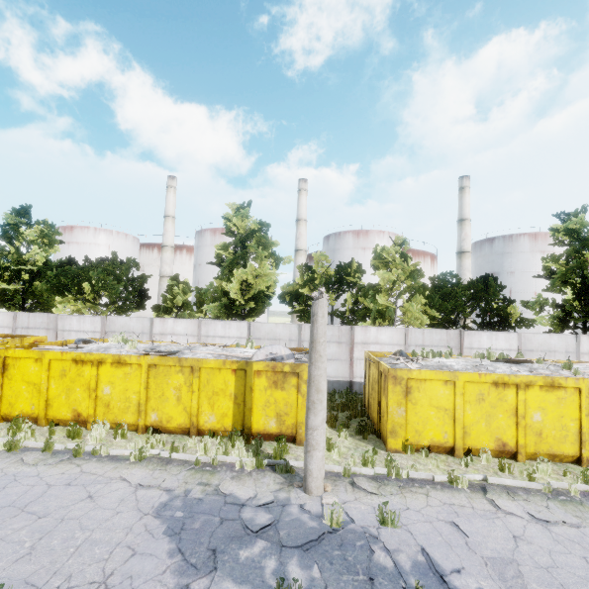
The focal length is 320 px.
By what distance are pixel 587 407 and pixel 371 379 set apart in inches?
260

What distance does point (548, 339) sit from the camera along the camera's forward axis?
1690cm

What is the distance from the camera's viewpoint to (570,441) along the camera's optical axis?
32.0ft

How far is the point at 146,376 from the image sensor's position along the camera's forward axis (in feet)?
35.2

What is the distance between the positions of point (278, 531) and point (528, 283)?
52.4 meters

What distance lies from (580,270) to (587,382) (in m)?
15.3

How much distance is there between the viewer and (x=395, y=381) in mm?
10163

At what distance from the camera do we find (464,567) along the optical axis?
5.44 metres

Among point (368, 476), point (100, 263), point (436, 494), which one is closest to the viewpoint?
point (436, 494)

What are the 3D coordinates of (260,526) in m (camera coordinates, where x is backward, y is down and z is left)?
(-6.18, 4.56, 0.67)

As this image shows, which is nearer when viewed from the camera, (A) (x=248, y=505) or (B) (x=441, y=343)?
(A) (x=248, y=505)

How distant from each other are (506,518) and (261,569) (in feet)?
17.9

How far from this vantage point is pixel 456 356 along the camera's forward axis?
1366 centimetres

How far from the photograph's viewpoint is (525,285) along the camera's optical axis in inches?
1811

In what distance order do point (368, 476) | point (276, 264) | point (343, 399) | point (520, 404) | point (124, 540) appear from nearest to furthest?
point (124, 540) → point (368, 476) → point (520, 404) → point (343, 399) → point (276, 264)

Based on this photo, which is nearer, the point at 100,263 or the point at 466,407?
the point at 466,407

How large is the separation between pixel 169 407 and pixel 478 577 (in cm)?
910

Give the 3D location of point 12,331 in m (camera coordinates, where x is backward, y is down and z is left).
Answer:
(-18.90, 2.23, 17.15)

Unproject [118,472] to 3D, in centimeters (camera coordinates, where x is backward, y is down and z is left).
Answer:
(-807, 461, 457)

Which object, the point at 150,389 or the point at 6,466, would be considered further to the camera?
the point at 150,389

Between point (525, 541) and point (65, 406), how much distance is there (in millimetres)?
13369

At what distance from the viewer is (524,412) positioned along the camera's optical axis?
9.85 meters

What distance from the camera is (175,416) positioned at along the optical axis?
10.6 m
